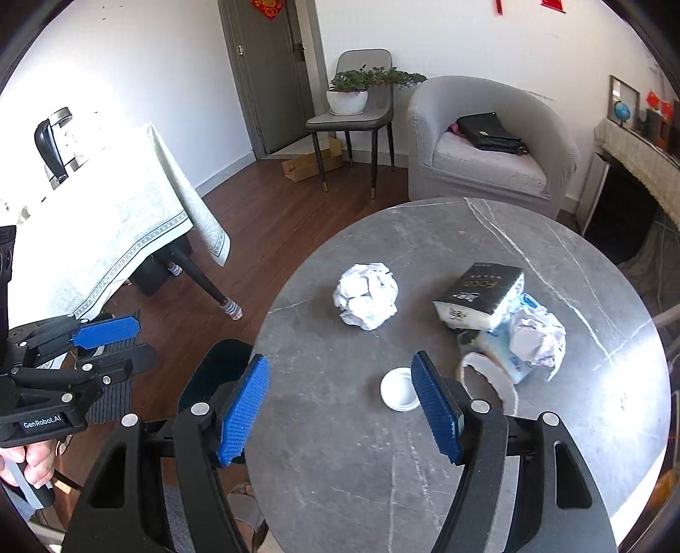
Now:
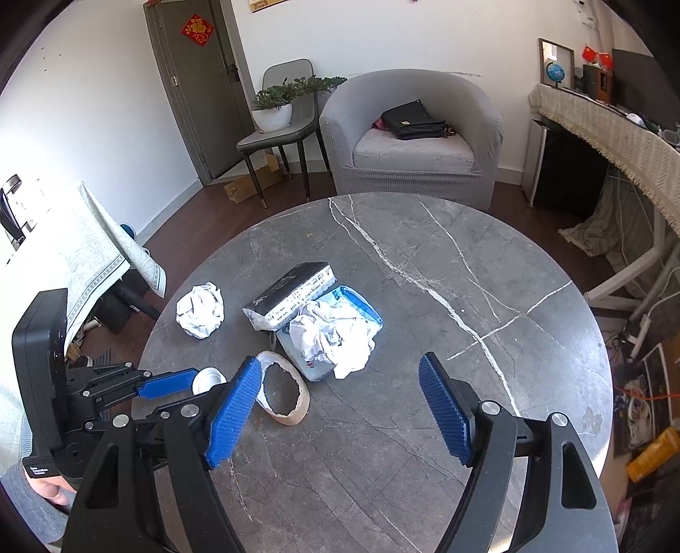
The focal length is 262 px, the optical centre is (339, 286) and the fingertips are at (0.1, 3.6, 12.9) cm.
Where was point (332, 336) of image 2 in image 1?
[559, 342]
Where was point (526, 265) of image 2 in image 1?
[626, 300]
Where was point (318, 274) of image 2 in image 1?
[519, 279]
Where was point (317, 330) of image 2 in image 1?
[552, 335]
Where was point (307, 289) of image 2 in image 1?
[513, 292]
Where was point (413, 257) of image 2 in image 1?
[556, 276]
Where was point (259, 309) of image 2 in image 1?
[480, 307]
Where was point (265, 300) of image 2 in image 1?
[480, 298]
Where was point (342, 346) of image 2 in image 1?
[561, 352]
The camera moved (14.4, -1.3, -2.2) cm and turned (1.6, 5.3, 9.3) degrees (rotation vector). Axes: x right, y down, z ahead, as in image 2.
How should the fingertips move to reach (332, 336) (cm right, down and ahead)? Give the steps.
Same point in image 1: (559, 342)
Lens distortion: too large to triangulate
Depth: about 15.9 cm
Right of the camera = (x - centre x) * depth / focal length = (332 - 339) * 15.9 / 262 = -0.4 cm
Down from the camera = (y - centre y) * depth / focal length = (336 - 286) * 15.9 / 262 = 3.0 cm
From the fingertips = (right, down, depth) - fingertips = (-0.4, 3.0, 15.9) - (0.1, 3.6, 12.9) = (-0.5, -0.6, 3.0) cm
Between the fingers? no
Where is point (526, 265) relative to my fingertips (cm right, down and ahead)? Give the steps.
Same point in image 1: (626, 300)
Lens distortion: too large to triangulate
Depth: about 22.7 cm
Right of the camera: about 20.1 cm
Down from the camera: about -2.3 cm
From the fingertips = (right, down, depth) - fingertips = (20.1, -2.3, 22.7) - (0.1, 3.6, 12.9) = (20.0, -5.9, 9.8) cm
Between the fingers? no
